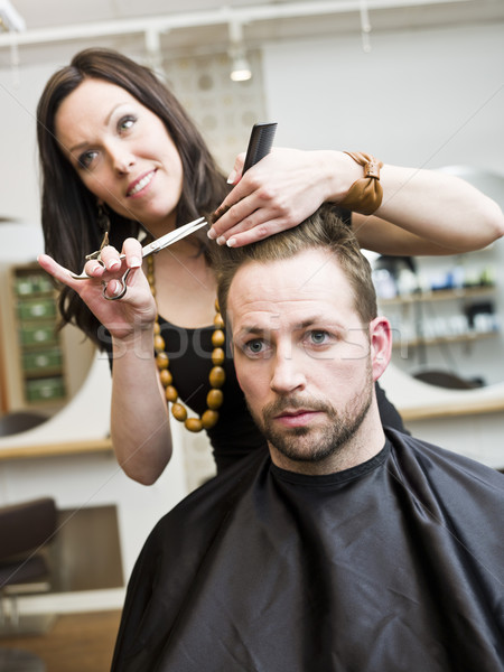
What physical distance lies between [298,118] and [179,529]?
9.78 ft

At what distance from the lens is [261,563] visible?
3.84ft

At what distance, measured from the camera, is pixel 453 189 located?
1.17 metres

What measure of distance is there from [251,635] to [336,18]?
3.32m

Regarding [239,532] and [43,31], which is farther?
[43,31]

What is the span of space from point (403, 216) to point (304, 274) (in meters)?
0.21

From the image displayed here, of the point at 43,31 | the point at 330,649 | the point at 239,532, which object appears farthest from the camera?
the point at 43,31

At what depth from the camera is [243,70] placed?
10.4 ft

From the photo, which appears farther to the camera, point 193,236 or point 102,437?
point 102,437

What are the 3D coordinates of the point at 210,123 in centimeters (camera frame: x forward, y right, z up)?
(400, -27, 136)

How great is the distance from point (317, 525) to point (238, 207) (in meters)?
0.61

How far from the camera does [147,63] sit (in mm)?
3387

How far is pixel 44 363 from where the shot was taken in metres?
3.85

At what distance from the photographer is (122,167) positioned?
1268 mm

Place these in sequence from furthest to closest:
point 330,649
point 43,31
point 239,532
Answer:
point 43,31, point 239,532, point 330,649

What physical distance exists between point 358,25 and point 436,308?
174cm

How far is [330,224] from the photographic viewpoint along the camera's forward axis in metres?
1.18

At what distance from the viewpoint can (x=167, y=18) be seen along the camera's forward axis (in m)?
3.23

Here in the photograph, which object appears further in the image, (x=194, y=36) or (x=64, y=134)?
(x=194, y=36)

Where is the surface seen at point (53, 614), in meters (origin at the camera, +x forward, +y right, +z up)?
(3.32, -1.05, -1.48)

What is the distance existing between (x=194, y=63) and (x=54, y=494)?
9.17ft

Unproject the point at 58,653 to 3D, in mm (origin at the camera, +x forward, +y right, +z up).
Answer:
(2861, -884, -1452)

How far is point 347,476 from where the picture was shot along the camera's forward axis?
121 cm
